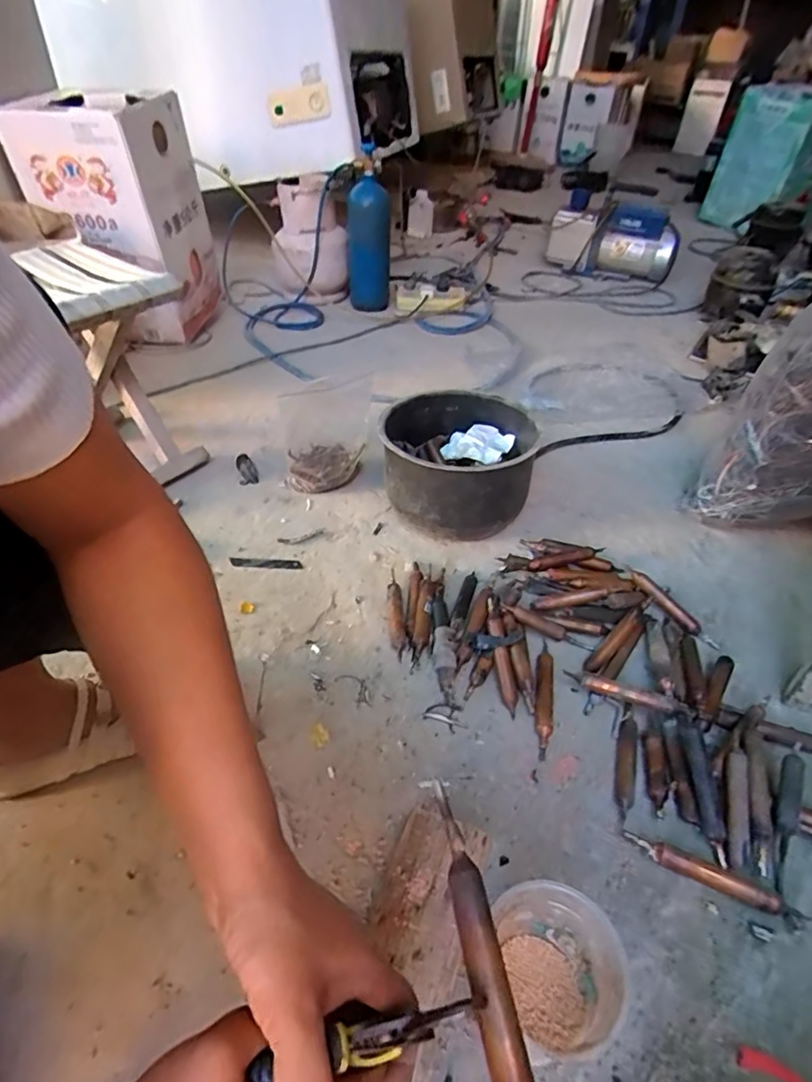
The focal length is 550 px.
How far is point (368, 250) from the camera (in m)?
1.35
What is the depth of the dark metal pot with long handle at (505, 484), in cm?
82.8
